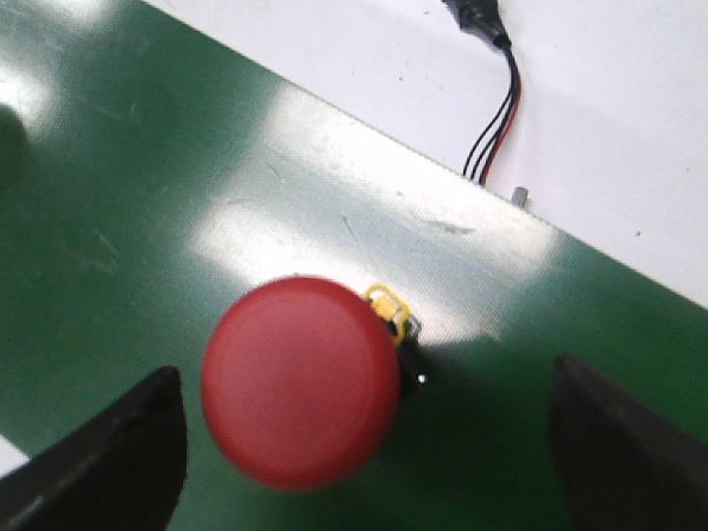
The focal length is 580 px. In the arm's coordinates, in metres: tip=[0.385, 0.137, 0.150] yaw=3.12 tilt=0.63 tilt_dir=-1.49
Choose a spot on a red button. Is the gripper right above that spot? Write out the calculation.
Red button: at (299, 380)
Going straight down, the gripper lands at: (378, 408)
Gap right in the picture: about -0.012 m
Gap up in the picture: about 0.005 m
Picture right, in the arm's axes = (cos(yaw), sin(yaw)) = (cos(3.12), sin(3.12)) = (-1.000, 0.022)
Picture up, in the arm's axes = (-sin(yaw), cos(yaw)) = (-0.022, -1.000)
Move = gap right * picture right + gap up * picture up = -0.012 * (-1.000, 0.022) + 0.005 * (-0.022, -1.000) = (0.012, -0.005) m
Target = tip + move = (0.385, 0.137) + (0.012, -0.005) = (0.397, 0.132) m
Distance to move = sqrt(0.012^2 + (-0.005)^2) = 0.013 m
Lined up (within 0.02 m)? 0.013 < 0.02, so yes
